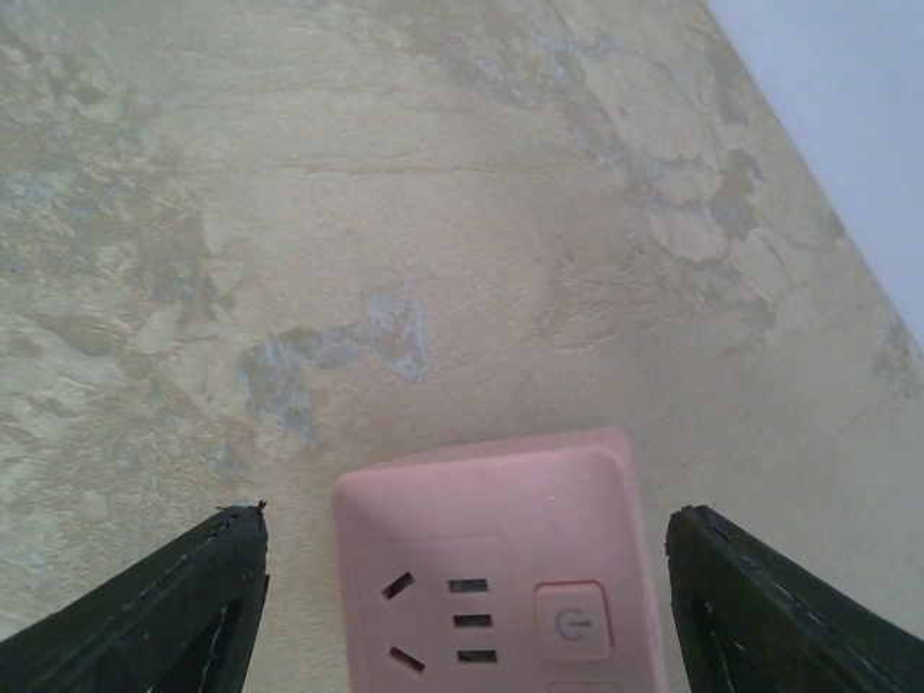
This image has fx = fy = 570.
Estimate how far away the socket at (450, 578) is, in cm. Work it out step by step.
Actual span: about 5.5 cm
Endpoints: (341, 590), (649, 559)
Span in the image = sqrt((649 - 341)^2 + (590 - 559)^2) = 310 px
Depth = focal length * actual span / span in the image = 570 * 5.5 / 310 = 10.1 cm
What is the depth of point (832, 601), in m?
0.064
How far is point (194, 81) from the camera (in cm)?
16.1
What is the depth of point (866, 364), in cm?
27.2
